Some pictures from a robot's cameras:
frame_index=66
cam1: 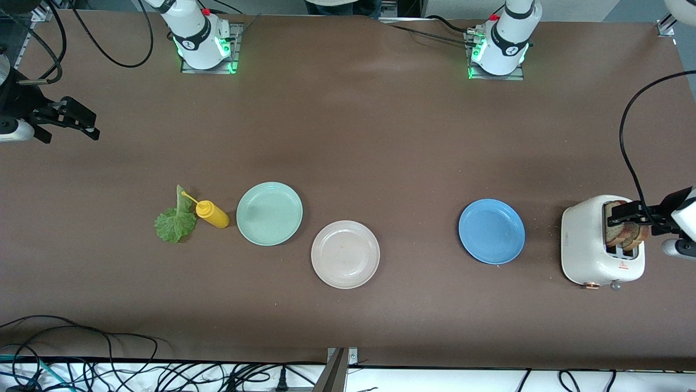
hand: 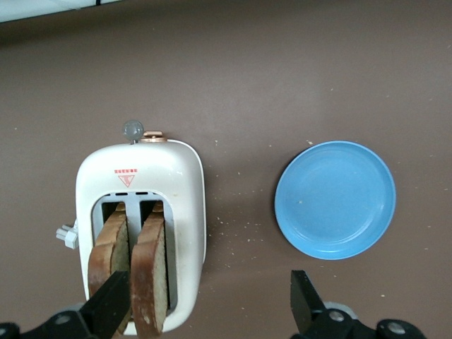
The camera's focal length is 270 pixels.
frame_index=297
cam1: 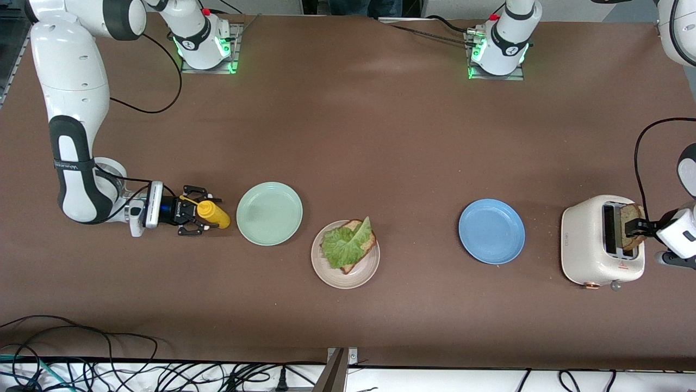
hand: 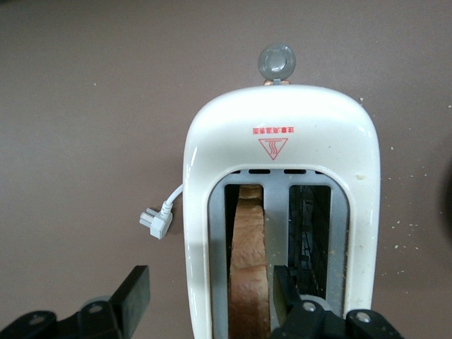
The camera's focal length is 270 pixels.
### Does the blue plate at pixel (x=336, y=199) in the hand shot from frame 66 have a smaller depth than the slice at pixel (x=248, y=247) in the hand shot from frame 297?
no

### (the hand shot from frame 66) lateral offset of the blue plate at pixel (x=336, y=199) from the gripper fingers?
19.3 centimetres right

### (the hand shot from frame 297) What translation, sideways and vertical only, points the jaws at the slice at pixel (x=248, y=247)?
2.1 centimetres right, 2.4 centimetres up

